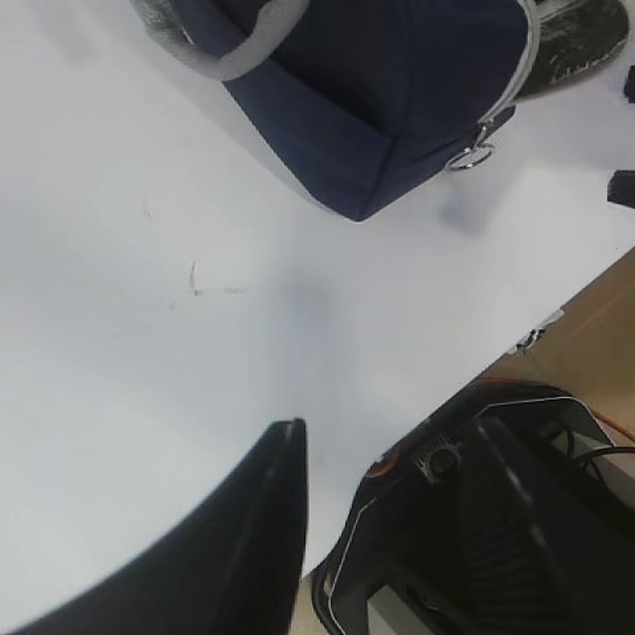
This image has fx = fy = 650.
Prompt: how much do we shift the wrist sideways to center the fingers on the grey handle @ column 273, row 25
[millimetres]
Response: 42 mm to the left

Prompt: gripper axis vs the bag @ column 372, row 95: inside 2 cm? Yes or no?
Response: no

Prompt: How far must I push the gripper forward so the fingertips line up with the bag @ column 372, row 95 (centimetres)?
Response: 18.2 cm

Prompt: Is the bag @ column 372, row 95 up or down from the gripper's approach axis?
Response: up

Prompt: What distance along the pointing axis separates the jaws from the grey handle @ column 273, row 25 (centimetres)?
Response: 16.8 cm

